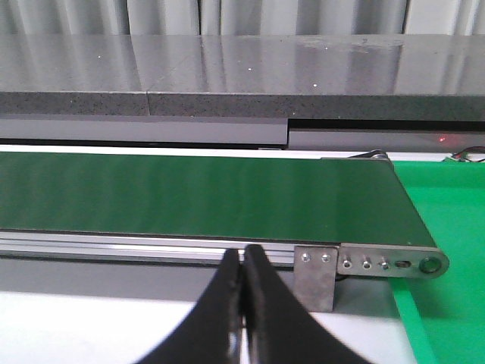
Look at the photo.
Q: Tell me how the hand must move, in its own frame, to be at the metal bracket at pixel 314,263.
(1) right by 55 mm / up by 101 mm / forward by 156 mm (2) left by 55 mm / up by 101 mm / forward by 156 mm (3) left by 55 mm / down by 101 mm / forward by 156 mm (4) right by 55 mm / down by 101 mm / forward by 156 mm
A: (4)
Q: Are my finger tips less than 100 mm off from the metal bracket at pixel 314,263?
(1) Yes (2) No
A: (2)
